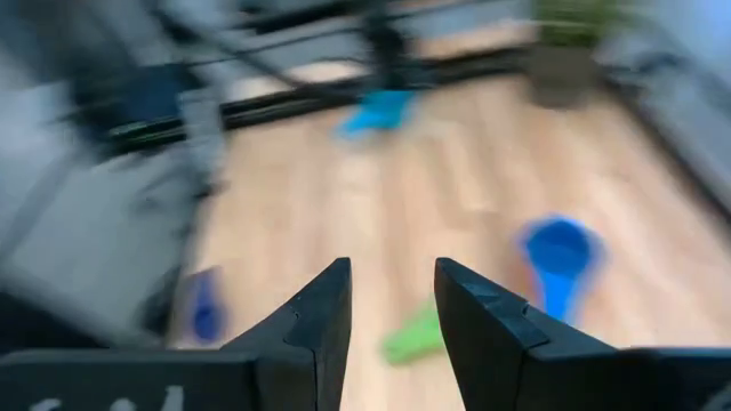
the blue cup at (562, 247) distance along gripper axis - 0.292 m
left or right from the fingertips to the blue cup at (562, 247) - right
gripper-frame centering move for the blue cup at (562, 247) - right 0.222 m, down 0.139 m
